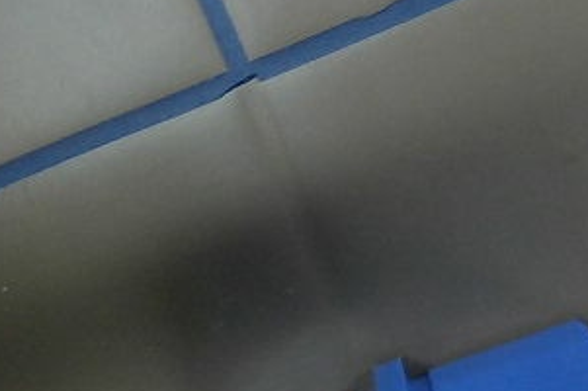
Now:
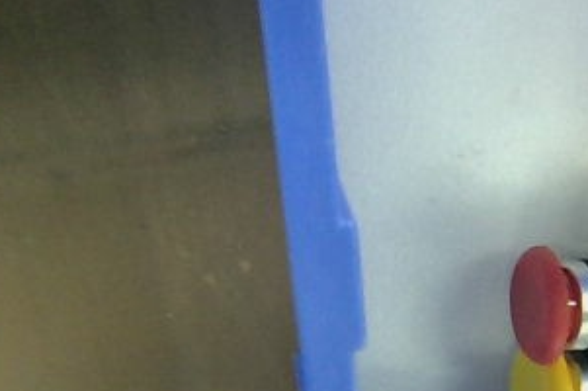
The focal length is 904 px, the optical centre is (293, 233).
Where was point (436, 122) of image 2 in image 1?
out of view
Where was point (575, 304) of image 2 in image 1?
out of view
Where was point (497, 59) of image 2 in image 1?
out of view
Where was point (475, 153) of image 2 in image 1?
out of view
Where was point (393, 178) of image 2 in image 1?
out of view
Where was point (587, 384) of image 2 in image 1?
out of view
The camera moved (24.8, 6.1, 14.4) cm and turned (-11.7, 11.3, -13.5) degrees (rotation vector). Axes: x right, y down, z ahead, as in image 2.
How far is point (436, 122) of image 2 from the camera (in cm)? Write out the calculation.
In image 1: out of view, so can't triangulate
Depth ≈ 30.7 cm
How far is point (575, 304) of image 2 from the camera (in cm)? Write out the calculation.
In image 1: out of view, so can't triangulate
Depth ≈ 28.8 cm
